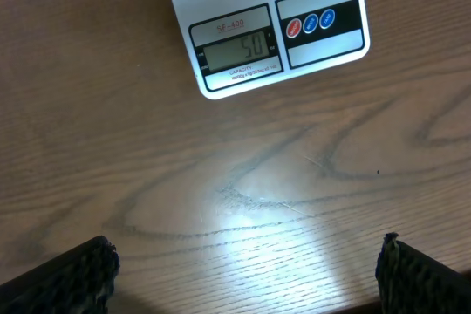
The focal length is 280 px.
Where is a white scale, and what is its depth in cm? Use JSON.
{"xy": [262, 42], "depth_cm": 23.4}
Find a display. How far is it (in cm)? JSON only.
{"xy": [233, 52], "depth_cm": 23.5}
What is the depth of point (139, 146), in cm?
26.2
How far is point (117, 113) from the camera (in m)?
0.257
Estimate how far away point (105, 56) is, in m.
0.249
